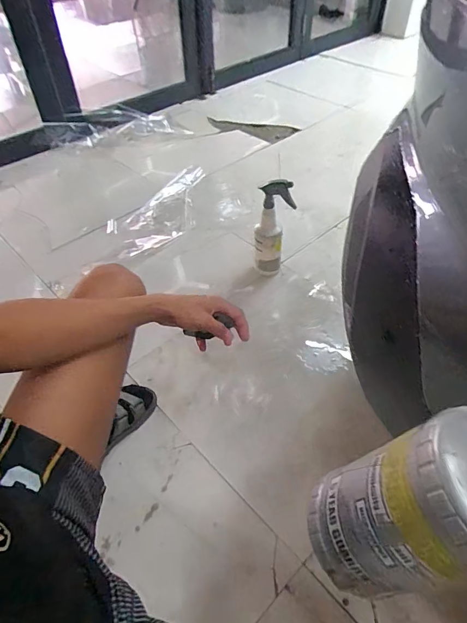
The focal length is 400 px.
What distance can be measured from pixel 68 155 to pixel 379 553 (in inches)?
94.34

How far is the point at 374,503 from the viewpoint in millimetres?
254

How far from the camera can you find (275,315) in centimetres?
121.2

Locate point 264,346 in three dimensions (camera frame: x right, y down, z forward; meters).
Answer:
(0.088, 0.097, 1.130)

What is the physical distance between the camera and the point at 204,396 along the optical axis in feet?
3.40

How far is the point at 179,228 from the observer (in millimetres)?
1581

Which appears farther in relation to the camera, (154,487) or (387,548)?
(154,487)

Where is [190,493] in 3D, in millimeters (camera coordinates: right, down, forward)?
(-91, 386, 855)

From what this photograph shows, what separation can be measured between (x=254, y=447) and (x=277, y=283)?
552 mm

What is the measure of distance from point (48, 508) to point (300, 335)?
81.8cm

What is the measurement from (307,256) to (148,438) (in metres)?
0.88

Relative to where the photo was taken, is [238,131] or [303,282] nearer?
[303,282]

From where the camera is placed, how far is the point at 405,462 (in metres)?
0.24

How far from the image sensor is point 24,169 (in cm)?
235.6

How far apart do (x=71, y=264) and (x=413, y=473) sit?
5.303 ft

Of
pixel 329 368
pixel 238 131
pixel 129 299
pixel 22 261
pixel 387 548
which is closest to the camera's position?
pixel 387 548

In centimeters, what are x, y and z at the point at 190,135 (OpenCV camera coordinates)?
(-23.6, -97.2, 222.9)

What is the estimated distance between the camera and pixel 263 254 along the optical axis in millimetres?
1278

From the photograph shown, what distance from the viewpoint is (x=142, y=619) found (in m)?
0.50

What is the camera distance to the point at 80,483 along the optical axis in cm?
51.5

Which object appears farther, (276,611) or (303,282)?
(303,282)

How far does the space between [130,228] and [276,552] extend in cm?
122.6

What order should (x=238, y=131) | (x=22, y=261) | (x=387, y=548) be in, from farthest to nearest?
(x=238, y=131) > (x=22, y=261) > (x=387, y=548)
